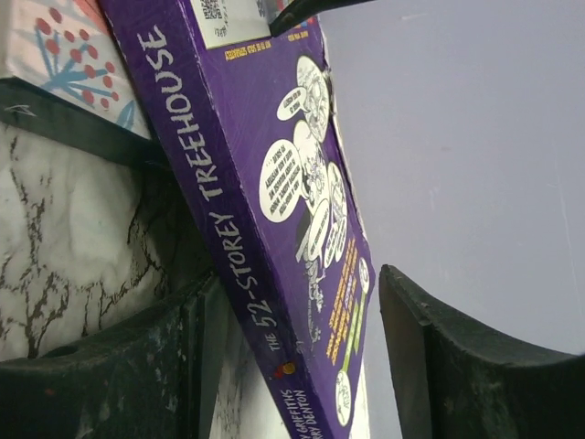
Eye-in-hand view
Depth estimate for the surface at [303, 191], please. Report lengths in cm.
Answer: Its depth is about 16cm.
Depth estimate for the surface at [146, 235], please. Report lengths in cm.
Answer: Its depth is about 14cm.
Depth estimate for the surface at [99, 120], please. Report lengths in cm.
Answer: Its depth is about 10cm.
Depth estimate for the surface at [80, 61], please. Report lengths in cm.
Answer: Its depth is about 9cm.
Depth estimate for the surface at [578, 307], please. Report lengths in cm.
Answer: Its depth is about 40cm.
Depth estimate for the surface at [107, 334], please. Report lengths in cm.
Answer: Its depth is about 9cm.
